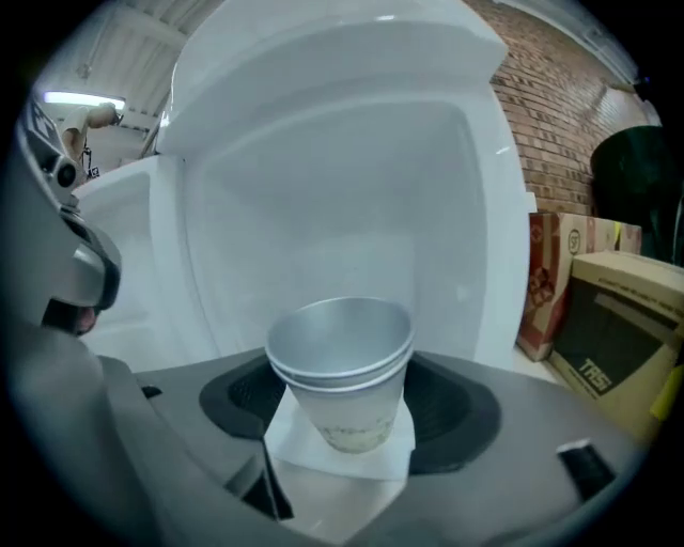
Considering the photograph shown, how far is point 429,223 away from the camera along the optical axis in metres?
0.222

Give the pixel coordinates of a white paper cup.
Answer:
(342,374)

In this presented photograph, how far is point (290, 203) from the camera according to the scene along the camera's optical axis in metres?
0.261

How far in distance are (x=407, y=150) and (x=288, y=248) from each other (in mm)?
259

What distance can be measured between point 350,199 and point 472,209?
19.5cm

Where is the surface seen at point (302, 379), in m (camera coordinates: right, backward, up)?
(-0.016, -0.055, -0.043)

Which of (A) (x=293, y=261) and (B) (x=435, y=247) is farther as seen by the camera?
(A) (x=293, y=261)

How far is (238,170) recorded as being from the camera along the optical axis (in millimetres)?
267

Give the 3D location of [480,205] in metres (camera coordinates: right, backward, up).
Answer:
(0.215, -0.197, 0.103)

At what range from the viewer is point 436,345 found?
23.4cm

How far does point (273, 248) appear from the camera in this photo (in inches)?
11.15

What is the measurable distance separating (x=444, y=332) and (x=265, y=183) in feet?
1.334

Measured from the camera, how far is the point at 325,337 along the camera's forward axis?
10.0cm

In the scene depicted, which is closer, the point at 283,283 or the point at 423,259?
the point at 423,259

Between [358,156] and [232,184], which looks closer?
[358,156]

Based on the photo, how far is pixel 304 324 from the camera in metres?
0.097

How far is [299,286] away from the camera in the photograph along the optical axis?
288 mm

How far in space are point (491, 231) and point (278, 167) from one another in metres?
0.373
